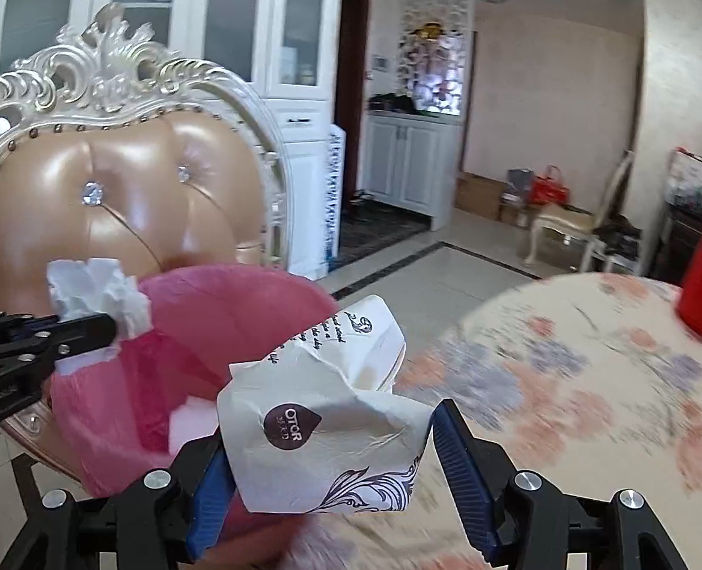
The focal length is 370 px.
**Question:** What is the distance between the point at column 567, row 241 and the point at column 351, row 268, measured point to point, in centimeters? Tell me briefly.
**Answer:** Straight line: 186 centimetres.

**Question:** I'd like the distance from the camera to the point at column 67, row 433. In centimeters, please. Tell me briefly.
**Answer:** Somewhere near 16 centimetres.

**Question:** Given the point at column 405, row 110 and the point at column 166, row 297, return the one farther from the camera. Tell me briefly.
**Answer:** The point at column 405, row 110, it's more distant.

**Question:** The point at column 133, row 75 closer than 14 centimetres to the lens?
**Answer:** nope

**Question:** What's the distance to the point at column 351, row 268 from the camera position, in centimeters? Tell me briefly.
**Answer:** 234 centimetres or so.

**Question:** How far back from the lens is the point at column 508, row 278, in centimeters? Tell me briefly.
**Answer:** The camera is 242 centimetres from the point at column 508, row 278.

